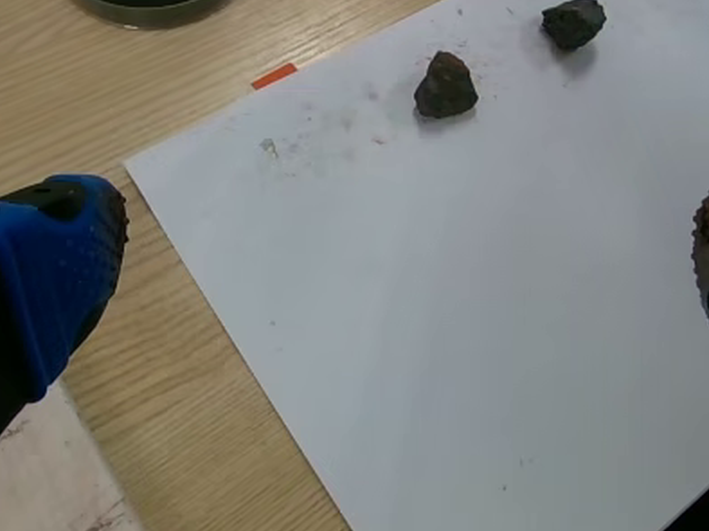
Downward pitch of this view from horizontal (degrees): 67 deg
